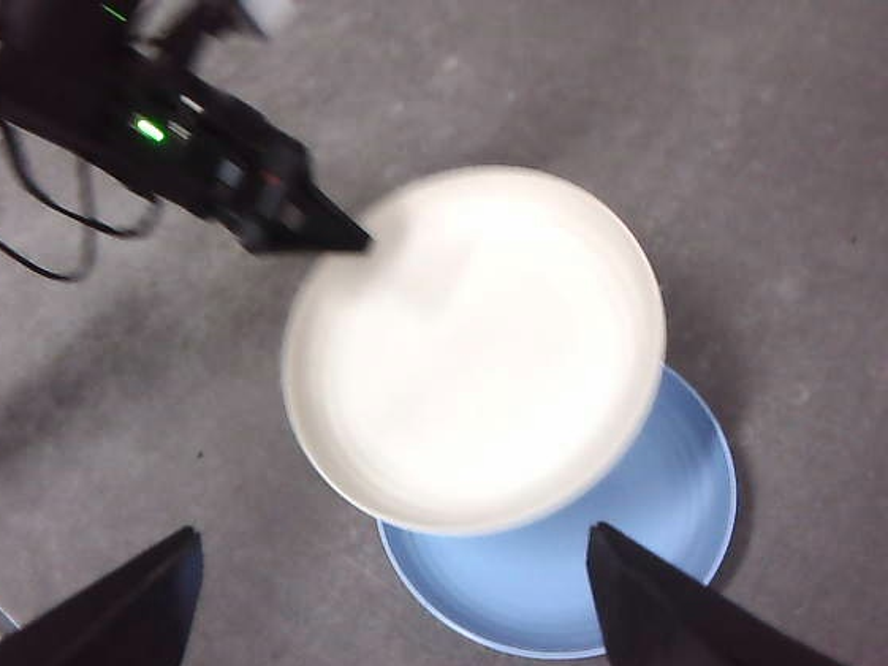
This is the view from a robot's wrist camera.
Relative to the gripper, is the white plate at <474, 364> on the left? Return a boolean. False
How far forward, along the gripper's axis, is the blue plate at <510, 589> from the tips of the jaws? About 0.224 metres.
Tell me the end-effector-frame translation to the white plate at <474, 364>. 0.041 metres to the right, 0.056 metres down, 0.243 metres forward.
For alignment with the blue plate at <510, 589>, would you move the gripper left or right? Right.
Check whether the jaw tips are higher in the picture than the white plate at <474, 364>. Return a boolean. False.
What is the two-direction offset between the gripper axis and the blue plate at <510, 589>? 0.064 metres to the right, 0.182 metres down.
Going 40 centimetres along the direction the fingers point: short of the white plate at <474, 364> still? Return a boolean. False
